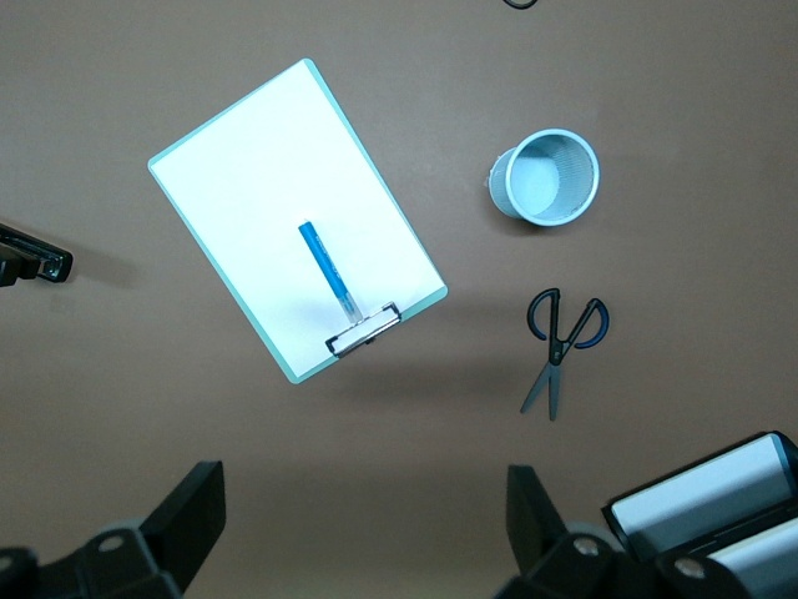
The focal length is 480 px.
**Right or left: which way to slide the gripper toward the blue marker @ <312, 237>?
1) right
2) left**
2) left

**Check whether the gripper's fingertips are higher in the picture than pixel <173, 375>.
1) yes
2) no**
2) no

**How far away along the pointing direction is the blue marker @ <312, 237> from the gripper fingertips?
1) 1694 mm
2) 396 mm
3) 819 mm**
2) 396 mm

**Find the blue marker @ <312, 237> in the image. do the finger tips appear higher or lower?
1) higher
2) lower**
2) lower

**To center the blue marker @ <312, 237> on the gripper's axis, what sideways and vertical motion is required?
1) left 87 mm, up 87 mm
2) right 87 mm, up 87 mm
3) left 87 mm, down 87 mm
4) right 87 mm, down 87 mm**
1) left 87 mm, up 87 mm

